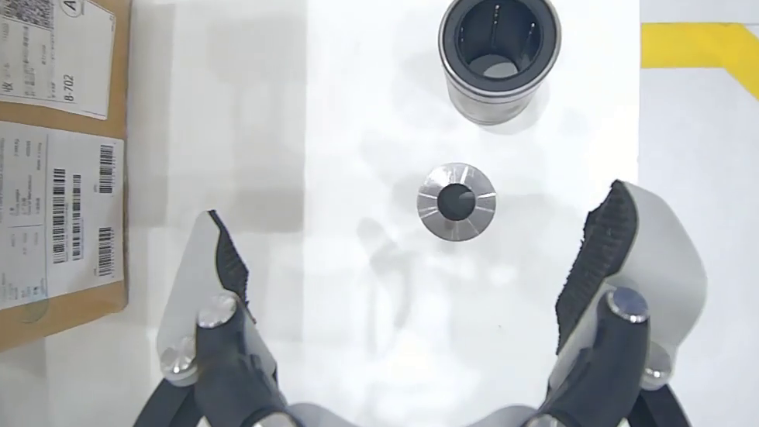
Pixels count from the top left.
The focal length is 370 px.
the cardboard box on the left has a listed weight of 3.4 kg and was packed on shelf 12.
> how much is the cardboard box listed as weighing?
3.4 kg
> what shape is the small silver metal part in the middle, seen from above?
round with a central hole
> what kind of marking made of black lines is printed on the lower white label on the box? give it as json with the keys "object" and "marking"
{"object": "box label", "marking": "barcodes"}
> Determine whether the item @ x=458, y=201 or the larger bearing sleeve @ x=498, y=49 is closer to the camera.
item @ x=458, y=201
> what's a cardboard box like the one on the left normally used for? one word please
shipping
> Give your best guess for how wide the item @ x=458, y=201 is. Report lengths in centimetres.
3.7
